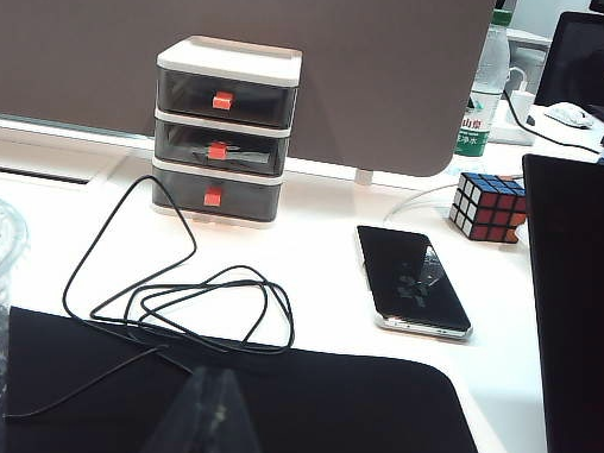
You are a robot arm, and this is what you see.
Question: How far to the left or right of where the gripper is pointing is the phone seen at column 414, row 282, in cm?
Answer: Roughly 13.1 cm to the right for the phone seen at column 414, row 282.

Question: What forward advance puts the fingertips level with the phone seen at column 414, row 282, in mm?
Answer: Something like 293 mm.

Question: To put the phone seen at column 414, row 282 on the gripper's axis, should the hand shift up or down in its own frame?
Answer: In the gripper's own frame, the vertical direction toward the phone seen at column 414, row 282 is down.

